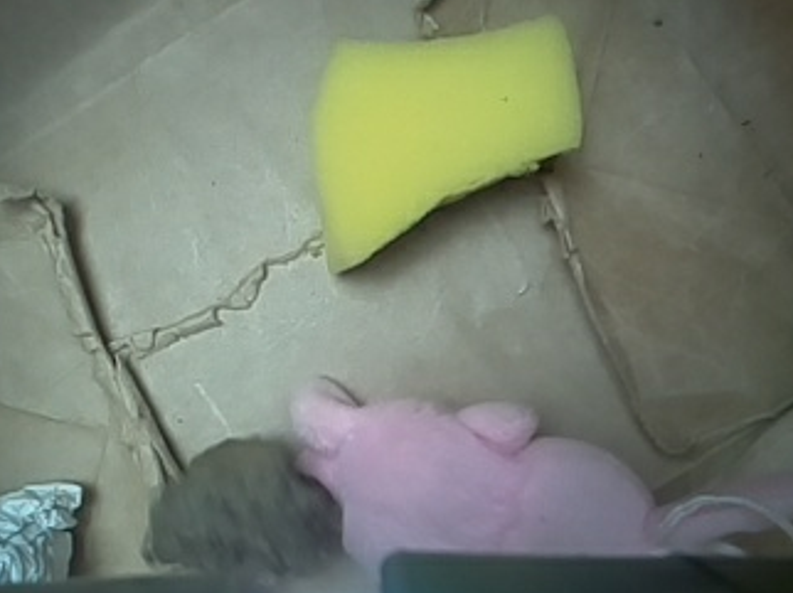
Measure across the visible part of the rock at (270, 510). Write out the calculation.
Real size ≈ 4.0 cm
Opposite edges: (151, 510), (338, 510)
Size in pixels = 338 - 151 = 187 px
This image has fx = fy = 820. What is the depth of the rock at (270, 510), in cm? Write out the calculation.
Distance = focal length * real size / size in pixels = 820 * 4.0 / 187 = 17.5 cm
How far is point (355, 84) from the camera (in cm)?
15.9
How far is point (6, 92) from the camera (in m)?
0.199
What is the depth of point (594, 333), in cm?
18.7
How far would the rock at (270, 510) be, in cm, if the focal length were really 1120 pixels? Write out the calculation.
Distance = focal length * real size / size in pixels = 1120 * 4.0 / 187 = 24.0 cm
